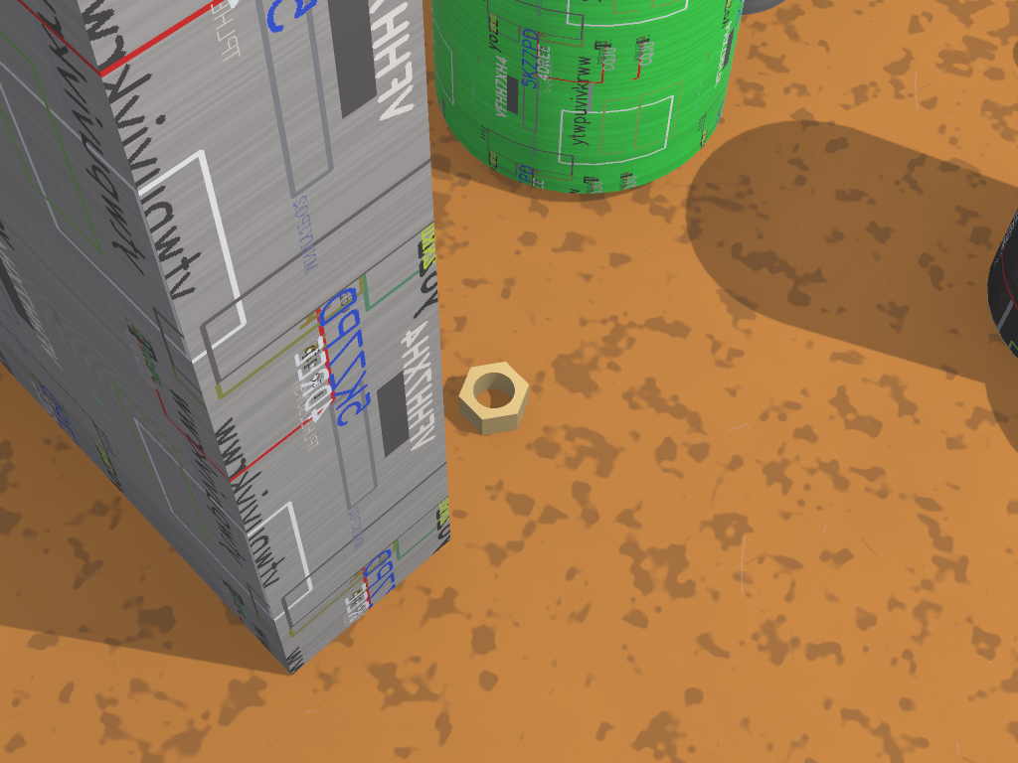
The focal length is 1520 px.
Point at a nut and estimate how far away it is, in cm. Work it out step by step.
Position in the image: (493, 381)
Endpoints: (459, 403), (528, 392)
Apparent size = sqrt((528 - 459)**2 + (403 - 392)**2) = 70 px
True size ~ 1.8 cm
Depth = focal length * true size / apparent size = 1520 * 1.8 / 70 = 39.1 cm
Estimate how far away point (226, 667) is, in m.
0.364
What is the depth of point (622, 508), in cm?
38.7
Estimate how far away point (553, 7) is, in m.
0.371
